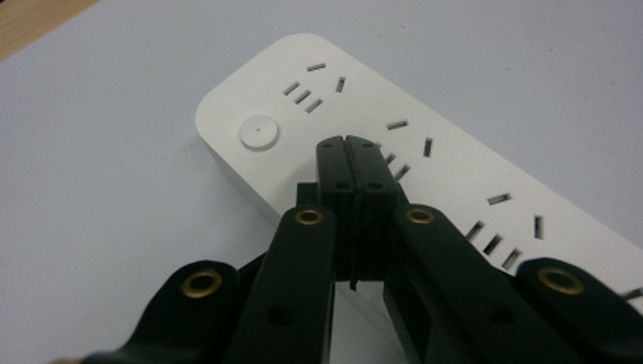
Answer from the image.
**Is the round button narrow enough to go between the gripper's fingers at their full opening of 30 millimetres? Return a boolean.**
true

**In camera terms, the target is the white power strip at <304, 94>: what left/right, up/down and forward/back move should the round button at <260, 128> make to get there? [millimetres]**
right by 16 millimetres; up by 14 millimetres; forward by 7 millimetres

